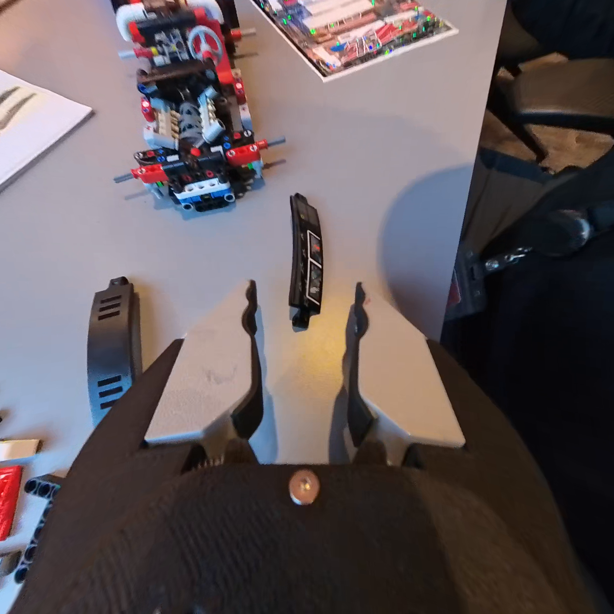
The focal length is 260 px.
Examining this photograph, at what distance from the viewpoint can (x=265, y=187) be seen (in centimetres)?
20.7

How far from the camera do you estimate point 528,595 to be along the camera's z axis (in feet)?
0.125

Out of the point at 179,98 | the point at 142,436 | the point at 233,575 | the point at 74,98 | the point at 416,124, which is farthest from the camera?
the point at 74,98

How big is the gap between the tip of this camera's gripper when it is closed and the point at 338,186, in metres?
0.100

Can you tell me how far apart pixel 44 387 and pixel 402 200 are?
27.1 centimetres

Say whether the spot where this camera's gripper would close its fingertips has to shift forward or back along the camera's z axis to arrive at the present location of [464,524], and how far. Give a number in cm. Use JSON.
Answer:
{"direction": "back", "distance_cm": 10.7}

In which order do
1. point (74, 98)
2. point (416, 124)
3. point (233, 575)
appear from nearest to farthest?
point (233, 575) < point (416, 124) < point (74, 98)

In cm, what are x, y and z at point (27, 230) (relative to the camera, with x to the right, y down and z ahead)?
(-21.8, -5.9, 20.0)

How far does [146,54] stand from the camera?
25.3cm

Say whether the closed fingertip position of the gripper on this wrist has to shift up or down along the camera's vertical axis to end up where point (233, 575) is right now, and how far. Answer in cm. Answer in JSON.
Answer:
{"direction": "down", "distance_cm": 5.6}

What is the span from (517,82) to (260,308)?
38.4cm

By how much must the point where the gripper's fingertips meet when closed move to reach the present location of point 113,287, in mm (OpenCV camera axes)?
(-127, 2, 17)

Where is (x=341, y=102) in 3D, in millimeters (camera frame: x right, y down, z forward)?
(32, -190, 240)

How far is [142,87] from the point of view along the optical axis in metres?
0.181

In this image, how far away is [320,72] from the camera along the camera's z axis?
10.09 inches

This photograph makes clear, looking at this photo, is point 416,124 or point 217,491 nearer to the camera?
point 217,491

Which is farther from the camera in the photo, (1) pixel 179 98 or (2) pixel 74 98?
(2) pixel 74 98

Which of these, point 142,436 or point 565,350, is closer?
point 142,436

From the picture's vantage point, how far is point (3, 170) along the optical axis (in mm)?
220

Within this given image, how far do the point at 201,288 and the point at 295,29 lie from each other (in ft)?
1.049

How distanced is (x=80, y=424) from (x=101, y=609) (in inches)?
6.07

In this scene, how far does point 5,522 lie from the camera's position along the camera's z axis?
13.0cm

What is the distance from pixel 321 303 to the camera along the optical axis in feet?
0.562

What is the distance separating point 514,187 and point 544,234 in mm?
175

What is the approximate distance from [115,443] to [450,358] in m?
0.095

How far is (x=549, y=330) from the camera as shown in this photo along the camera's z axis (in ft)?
0.434

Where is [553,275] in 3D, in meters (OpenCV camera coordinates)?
(0.130, -0.017, 0.135)
